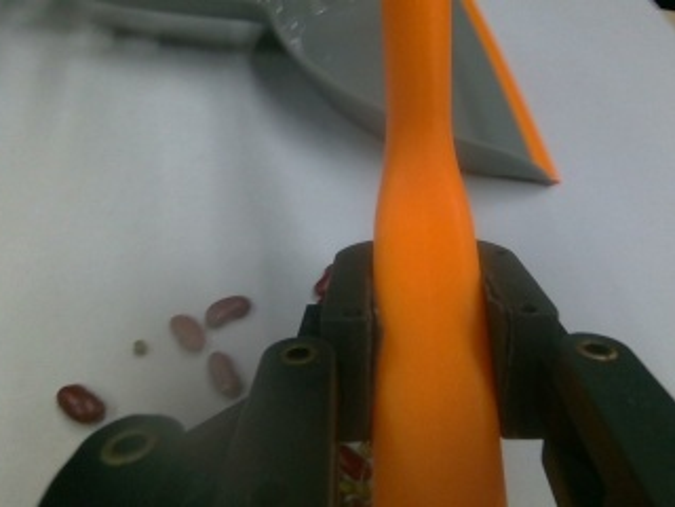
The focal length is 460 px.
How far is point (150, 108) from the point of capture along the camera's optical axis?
217 millimetres

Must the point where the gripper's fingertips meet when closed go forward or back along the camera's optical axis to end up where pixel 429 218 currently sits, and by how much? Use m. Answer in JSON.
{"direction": "back", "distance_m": 0.037}

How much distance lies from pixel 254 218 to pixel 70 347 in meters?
0.078

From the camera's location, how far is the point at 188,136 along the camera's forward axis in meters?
0.212

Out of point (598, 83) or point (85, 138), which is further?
point (598, 83)

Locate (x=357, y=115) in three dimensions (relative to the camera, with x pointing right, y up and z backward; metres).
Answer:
(0.010, 0.065, -0.217)

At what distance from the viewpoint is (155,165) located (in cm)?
20.0

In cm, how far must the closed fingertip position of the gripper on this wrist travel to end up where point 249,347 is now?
7.5

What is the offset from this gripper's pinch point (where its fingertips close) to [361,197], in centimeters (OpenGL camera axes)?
(-0.8, 3.2, -9.6)

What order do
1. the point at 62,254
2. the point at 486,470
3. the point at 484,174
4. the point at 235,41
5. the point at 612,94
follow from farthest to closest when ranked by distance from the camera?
the point at 612,94 → the point at 235,41 → the point at 484,174 → the point at 62,254 → the point at 486,470

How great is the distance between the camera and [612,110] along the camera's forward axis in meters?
0.280

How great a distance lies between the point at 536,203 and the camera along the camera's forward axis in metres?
0.223

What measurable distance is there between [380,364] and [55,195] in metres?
0.161

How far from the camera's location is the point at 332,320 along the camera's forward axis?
0.074m

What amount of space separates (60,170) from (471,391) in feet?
0.605

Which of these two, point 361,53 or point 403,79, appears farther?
point 361,53

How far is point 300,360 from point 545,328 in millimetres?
39

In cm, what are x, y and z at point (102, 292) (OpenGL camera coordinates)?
(-8.0, -1.3, -16.5)

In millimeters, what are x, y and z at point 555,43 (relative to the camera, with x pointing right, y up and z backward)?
(159, 153, -318)

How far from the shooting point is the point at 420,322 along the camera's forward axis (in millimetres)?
76

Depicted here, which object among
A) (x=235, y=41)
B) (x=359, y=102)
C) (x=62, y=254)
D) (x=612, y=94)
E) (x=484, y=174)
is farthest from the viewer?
(x=612, y=94)

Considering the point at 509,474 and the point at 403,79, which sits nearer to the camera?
the point at 403,79

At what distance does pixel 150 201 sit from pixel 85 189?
0.024 metres

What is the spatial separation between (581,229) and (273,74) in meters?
0.177

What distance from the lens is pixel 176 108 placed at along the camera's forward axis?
220mm

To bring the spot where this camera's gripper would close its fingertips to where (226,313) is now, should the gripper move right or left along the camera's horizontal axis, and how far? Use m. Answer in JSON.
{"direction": "left", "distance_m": 0.058}

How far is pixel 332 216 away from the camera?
0.199 meters
